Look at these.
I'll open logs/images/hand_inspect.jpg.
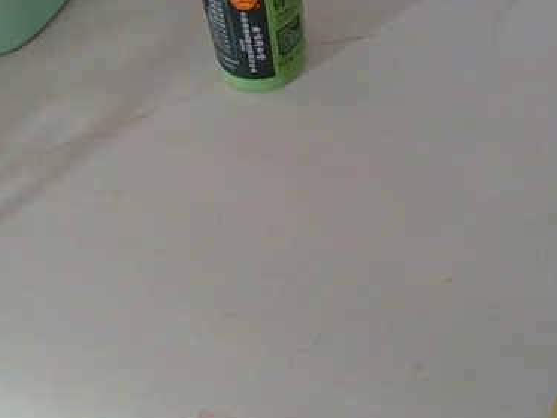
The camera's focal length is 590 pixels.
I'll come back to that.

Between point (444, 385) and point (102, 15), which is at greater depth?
Point (102, 15).
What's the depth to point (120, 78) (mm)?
~337 millimeters.
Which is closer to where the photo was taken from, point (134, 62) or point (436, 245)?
Point (436, 245).
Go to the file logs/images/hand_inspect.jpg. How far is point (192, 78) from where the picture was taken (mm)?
~332 millimeters.
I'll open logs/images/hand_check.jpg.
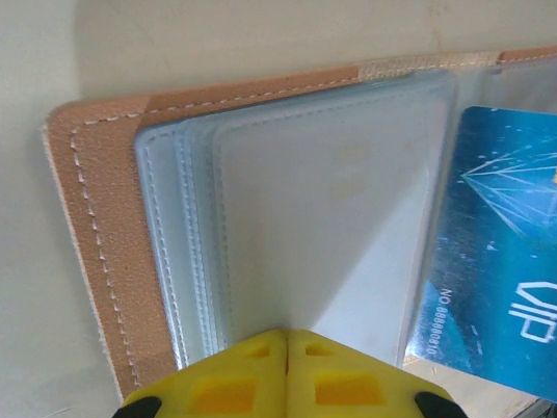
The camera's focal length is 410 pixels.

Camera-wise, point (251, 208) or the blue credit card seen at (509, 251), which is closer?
Point (251, 208).
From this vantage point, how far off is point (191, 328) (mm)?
~84 millimeters.
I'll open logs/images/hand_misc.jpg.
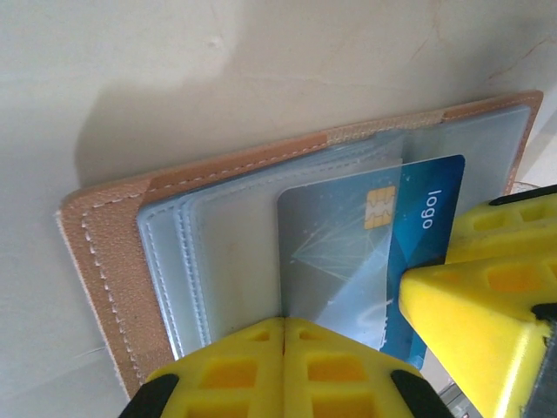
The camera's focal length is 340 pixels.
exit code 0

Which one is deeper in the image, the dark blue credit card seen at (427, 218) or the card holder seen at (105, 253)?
The dark blue credit card.
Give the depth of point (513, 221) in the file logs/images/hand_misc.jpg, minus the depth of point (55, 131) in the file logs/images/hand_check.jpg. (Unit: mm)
40 millimeters.
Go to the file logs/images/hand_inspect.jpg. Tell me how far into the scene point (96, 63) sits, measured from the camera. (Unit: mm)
~345 millimeters.
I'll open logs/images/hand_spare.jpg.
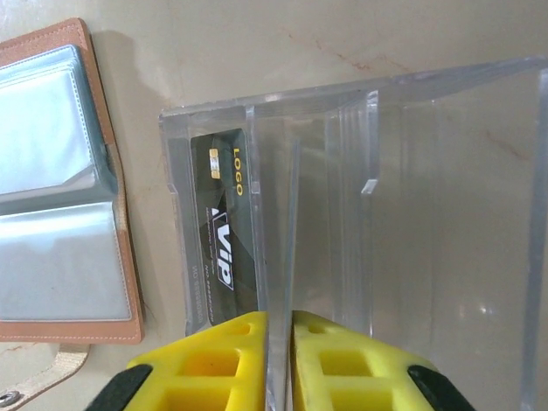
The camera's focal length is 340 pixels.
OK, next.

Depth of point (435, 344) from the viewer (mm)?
~143 millimeters.
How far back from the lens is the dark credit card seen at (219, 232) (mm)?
~124 millimeters.
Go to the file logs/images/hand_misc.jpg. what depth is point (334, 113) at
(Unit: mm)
~86 millimeters.
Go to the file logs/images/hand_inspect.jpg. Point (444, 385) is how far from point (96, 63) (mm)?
~260 millimeters.
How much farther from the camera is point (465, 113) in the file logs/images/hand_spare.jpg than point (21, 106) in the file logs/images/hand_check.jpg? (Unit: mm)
65 millimeters.
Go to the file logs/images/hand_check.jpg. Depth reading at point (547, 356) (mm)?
~110 millimeters.
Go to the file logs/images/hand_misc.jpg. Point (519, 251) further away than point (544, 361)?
Yep.
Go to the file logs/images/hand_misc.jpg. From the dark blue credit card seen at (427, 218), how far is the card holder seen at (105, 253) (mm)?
~81 millimeters.
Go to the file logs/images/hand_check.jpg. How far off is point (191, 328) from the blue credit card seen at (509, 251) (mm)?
~82 millimeters.
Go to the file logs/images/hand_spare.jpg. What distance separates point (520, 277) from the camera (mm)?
~129 millimeters.
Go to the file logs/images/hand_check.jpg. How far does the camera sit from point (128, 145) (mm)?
~65 millimeters.
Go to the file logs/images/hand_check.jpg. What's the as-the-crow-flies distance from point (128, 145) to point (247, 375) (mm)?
~44 millimeters.
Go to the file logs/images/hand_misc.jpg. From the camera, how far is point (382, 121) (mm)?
~93 millimeters.
